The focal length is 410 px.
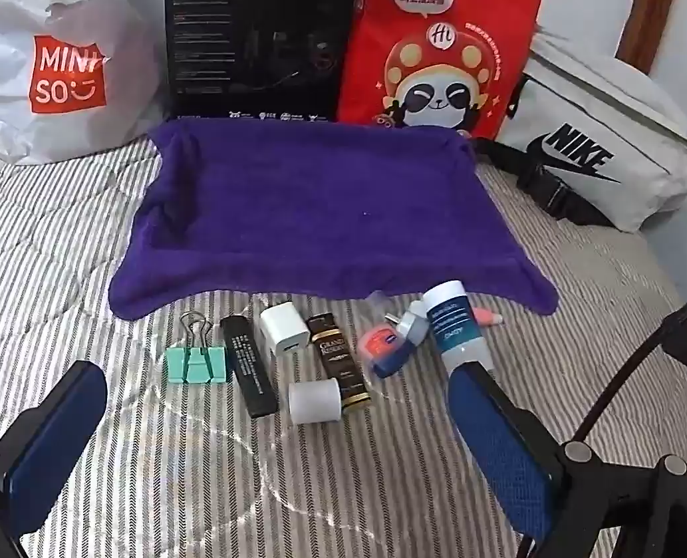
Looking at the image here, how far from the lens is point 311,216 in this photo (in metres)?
0.389

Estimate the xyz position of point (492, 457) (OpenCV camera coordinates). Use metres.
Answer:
(0.039, 0.045, 0.091)

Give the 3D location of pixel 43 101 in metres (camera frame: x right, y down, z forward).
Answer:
(-0.300, -0.179, 0.303)

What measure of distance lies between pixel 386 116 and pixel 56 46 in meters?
0.385

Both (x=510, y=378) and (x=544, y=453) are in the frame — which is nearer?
(x=544, y=453)

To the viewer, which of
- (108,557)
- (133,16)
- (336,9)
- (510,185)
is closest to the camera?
(108,557)

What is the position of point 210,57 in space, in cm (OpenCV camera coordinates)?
(-14.3, -24.9, 39.3)

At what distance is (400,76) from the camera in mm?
438

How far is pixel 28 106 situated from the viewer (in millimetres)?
303

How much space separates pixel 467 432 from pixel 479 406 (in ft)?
0.036

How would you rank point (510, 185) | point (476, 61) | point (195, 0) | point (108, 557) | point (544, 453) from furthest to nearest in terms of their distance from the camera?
point (510, 185), point (476, 61), point (195, 0), point (108, 557), point (544, 453)

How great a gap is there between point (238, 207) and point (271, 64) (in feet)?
0.597

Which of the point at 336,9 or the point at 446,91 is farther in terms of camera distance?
the point at 446,91

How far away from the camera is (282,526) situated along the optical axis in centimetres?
21.8

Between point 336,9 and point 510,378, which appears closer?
point 510,378

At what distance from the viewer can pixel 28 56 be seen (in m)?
0.275

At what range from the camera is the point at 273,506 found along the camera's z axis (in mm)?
226

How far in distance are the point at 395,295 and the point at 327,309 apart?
0.062 m

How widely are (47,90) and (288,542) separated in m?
0.446

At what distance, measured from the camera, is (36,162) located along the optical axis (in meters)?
0.369

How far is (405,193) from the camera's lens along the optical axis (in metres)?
0.440

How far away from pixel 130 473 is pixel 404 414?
19.3cm

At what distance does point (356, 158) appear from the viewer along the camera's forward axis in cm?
45.8
